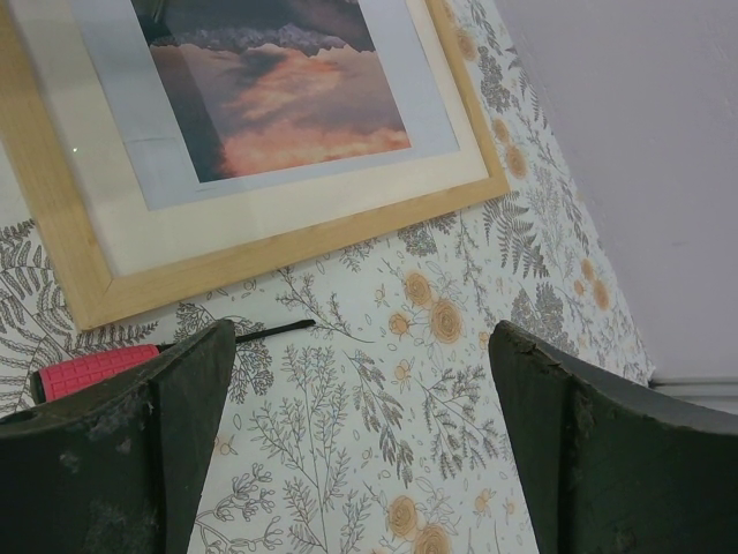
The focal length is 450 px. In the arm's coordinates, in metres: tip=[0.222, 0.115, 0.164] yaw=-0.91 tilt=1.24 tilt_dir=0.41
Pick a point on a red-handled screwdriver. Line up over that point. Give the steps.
Red-handled screwdriver: pixel (54, 381)
Where the gripper would land: (205, 366)
Error right in the image ≈ -0.075 m
Error up in the image ≈ -0.012 m
Image right, in the arm's axes = (cos(yaw), sin(yaw)) = (cos(-0.91), sin(-0.91)) = (0.614, -0.790)
Image up, in the arm's axes = (-sin(yaw), cos(yaw)) = (0.790, 0.614)
Move = error right × image right + error up × image up = -0.075 × (0.614, -0.790) + (-0.012) × (0.790, 0.614) = (-0.056, 0.052) m
Goal = tip + move = (0.222, 0.115) + (-0.056, 0.052) = (0.166, 0.167) m
Distance to move = √((-0.056)² + 0.052²) = 0.076 m
Lined up before moving (within 0.02 m)? 0.076 ≥ 0.02, so no
